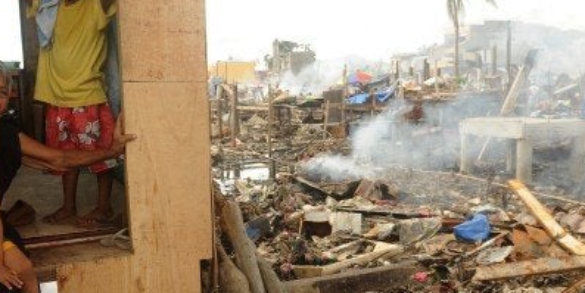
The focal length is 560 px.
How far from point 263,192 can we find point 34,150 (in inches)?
422

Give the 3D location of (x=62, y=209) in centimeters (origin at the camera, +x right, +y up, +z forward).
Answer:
(-166, -46, 394)

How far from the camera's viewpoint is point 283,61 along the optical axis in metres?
44.7

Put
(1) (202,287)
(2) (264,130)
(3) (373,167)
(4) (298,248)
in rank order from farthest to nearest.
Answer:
(2) (264,130) → (3) (373,167) → (4) (298,248) → (1) (202,287)

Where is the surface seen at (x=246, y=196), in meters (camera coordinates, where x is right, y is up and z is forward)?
(-1.12, -1.22, 13.64)

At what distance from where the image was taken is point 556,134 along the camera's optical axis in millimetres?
14327

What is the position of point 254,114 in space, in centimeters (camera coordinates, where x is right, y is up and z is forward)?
(-214, 178, 3099)

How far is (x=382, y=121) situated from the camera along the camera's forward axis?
73.8ft

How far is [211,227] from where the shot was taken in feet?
10.8

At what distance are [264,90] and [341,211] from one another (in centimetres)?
2780

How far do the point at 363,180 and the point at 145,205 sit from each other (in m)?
10.8

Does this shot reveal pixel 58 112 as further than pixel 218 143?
No

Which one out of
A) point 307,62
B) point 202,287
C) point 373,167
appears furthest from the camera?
point 307,62

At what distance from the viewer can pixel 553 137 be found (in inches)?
563

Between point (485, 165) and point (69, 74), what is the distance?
49.4ft

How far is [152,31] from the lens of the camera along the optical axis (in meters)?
2.98

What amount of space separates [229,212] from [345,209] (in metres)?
8.27

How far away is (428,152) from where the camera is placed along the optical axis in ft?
64.2

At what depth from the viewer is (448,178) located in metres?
14.8

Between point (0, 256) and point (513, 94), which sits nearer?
point (0, 256)

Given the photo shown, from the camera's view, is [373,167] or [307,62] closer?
[373,167]

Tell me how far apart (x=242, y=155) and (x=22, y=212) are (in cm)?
1536

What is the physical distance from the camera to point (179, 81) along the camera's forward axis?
3062 mm
